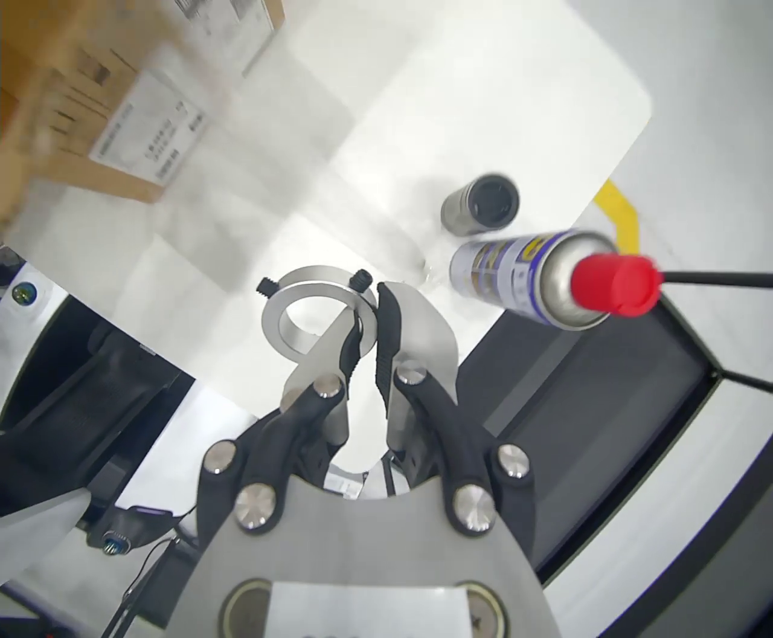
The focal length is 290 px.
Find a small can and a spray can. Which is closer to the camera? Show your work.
Small can: pixel (487, 205), depth ≈ 25.2 cm
Spray can: pixel (564, 280), depth ≈ 16.6 cm
Depths: 16.6 < 25.2
Closer to the camera: spray can
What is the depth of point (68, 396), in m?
0.55
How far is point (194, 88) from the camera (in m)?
0.23
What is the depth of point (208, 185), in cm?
29.7
